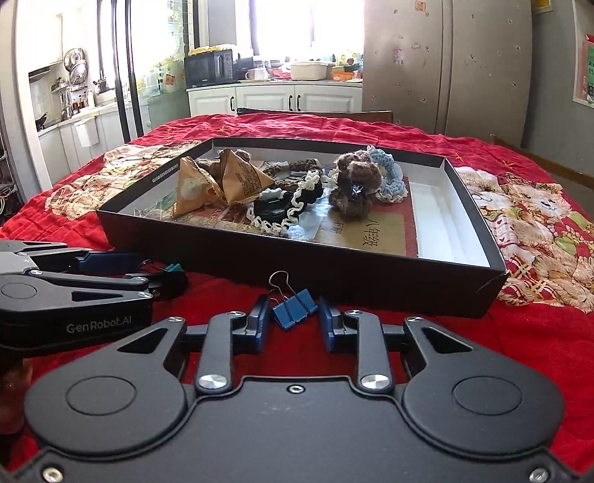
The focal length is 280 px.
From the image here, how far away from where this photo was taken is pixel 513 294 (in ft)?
0.507

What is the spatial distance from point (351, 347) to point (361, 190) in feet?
0.519

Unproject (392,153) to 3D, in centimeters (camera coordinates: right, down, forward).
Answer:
(11.6, -9.8, 31.0)

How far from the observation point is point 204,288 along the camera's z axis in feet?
0.594

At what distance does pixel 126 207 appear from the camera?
0.774ft

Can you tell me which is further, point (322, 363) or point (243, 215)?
point (243, 215)

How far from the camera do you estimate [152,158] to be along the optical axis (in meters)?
0.435

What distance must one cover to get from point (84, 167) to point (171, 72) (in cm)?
189.5

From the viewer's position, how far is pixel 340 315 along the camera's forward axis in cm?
10.6

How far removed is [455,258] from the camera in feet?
0.635

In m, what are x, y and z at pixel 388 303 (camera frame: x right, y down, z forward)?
(0.056, 0.042, 0.158)

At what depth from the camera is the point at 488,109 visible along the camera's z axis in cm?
102.1

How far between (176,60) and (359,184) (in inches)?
92.16

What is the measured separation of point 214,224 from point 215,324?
6.49 inches

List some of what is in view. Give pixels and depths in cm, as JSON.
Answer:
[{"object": "blue binder clip", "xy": [294, 308], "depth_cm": 15.8}]

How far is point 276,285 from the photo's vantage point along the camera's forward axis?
0.175 meters

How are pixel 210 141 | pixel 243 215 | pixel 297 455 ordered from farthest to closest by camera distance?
pixel 210 141 > pixel 243 215 > pixel 297 455

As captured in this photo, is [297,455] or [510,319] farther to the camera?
[510,319]
